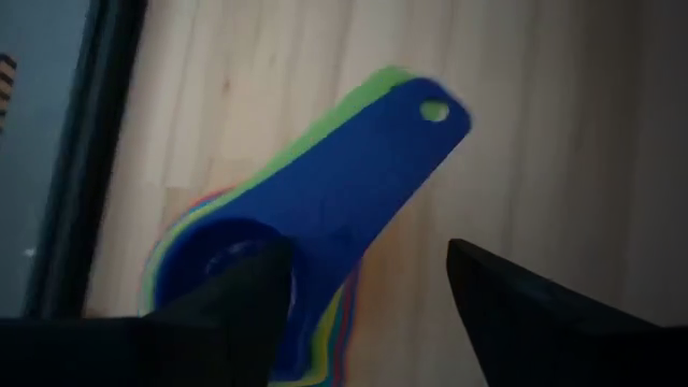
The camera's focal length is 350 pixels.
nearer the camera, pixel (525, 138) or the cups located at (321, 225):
the cups located at (321, 225)
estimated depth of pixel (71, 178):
0.19 metres
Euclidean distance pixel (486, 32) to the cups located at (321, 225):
0.14 metres
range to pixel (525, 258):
0.16 metres
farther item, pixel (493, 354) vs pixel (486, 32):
pixel (486, 32)
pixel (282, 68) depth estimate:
0.19 metres
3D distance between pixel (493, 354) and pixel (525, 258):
0.09 metres
